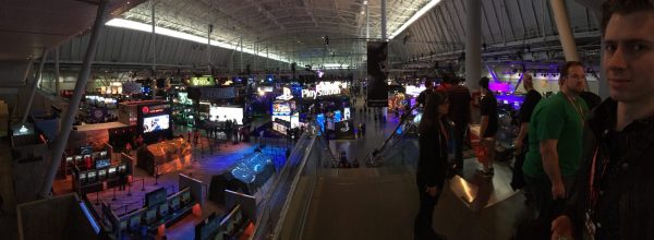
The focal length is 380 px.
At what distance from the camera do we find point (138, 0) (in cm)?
839

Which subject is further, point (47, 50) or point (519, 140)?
point (47, 50)

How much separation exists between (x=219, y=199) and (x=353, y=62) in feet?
194

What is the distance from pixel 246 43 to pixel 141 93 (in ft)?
65.3

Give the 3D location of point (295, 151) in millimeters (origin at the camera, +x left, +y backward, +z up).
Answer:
(420, -5125, -420)

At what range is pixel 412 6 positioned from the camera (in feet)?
99.0

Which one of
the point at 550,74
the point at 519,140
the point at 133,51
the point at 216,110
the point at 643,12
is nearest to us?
the point at 643,12

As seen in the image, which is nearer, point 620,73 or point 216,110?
point 620,73

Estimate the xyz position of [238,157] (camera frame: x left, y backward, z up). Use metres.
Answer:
(5.03, -21.47, -2.13)

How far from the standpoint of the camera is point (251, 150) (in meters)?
23.2

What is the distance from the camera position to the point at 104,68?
112 ft

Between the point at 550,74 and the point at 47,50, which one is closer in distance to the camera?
the point at 47,50

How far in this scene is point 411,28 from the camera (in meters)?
36.7

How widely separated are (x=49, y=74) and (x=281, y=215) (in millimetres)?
39981

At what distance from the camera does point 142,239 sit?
9.84 meters

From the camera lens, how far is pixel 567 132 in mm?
2537

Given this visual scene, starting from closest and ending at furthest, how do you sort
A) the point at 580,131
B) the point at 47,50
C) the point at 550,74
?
the point at 580,131 → the point at 47,50 → the point at 550,74

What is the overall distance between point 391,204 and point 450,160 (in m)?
1.39

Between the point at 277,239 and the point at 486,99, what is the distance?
3498mm

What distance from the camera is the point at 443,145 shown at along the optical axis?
3180 millimetres

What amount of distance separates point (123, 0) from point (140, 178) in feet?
37.3

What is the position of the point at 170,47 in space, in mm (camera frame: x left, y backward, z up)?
(16417, -39781, 7608)

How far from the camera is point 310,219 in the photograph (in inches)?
153
